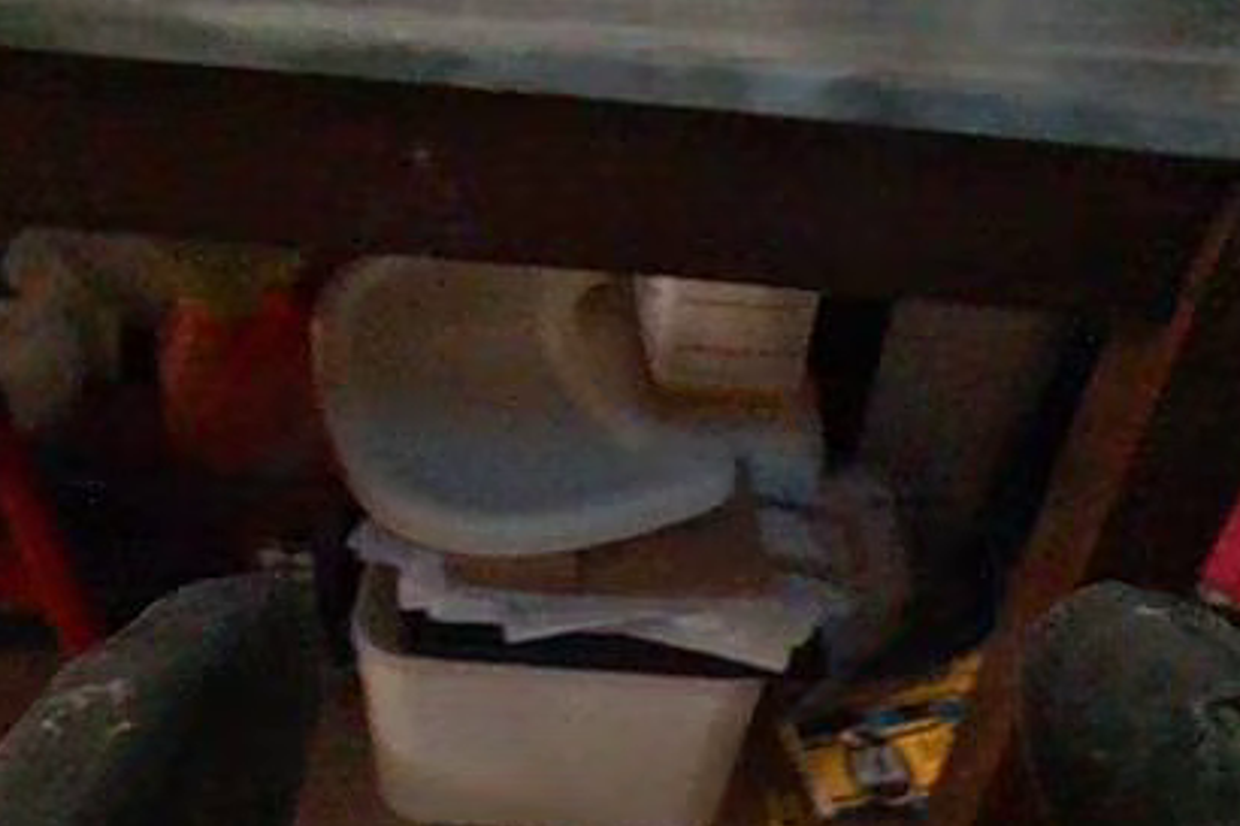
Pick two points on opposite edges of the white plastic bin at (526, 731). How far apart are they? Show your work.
Actual span ≈ 28.8 cm
Endpoints: (364, 684), (724, 790)
Span in the image = √((724 − 364)² + (790 − 684)²) = 375 px
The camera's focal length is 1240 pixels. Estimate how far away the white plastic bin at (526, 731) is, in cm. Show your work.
Distance from the camera = focal length × actual span ÷ span in the image = 1240 × 28.8 ÷ 375 = 95.2 cm
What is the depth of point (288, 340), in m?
1.000
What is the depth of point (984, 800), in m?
0.686
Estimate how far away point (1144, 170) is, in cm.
45.5
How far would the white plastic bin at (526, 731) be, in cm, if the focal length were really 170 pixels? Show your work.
Distance from the camera = focal length × actual span ÷ span in the image = 170 × 28.8 ÷ 375 = 13.1 cm
